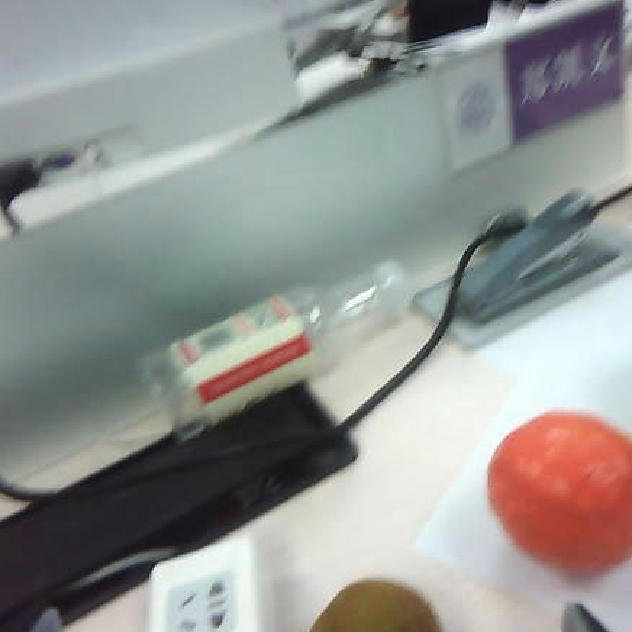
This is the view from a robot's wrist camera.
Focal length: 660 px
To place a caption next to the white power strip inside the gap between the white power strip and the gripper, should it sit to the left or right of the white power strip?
right
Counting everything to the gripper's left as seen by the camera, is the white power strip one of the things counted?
yes
